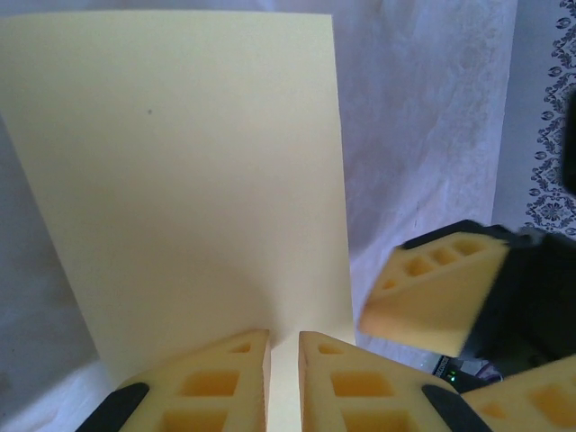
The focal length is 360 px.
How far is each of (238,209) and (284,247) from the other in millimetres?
20

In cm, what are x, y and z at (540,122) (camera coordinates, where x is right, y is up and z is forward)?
(38.2, 14.2, 51.8)

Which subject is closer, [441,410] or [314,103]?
[441,410]

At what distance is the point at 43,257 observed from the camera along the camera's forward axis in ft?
0.261

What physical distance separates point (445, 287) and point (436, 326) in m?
0.019

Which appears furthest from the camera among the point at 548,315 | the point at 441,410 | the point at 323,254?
the point at 548,315

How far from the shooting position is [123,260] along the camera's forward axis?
0.070 metres

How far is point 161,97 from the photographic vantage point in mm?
67

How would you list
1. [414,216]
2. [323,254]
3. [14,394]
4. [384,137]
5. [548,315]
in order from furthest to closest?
[414,216], [384,137], [548,315], [323,254], [14,394]

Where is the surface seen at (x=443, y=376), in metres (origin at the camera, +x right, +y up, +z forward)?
(0.188, -0.184, 0.410)

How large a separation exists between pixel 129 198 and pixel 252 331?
1.76 inches

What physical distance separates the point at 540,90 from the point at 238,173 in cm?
59.7

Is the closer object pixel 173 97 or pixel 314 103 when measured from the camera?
pixel 173 97

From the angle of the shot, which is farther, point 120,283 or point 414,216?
point 414,216

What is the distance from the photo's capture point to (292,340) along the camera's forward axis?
0.106 metres

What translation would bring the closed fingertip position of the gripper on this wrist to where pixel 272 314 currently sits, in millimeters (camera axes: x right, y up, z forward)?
(-3, 8, 3)

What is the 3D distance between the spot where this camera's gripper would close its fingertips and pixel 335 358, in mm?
23

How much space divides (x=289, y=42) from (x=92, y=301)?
7.4cm

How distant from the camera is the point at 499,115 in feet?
1.495

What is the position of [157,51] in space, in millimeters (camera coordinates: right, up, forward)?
(-23, 31, 65)

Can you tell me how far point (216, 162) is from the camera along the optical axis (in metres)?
0.076

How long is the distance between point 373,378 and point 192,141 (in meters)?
0.060

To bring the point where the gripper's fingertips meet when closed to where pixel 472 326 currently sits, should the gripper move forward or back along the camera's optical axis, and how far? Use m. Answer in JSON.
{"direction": "forward", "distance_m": 0.058}

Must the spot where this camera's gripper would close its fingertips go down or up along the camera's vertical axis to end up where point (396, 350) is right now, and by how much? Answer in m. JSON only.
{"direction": "down", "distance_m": 0.072}

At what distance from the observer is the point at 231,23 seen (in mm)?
75

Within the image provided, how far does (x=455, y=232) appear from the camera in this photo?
15.4 centimetres

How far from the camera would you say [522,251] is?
0.141m
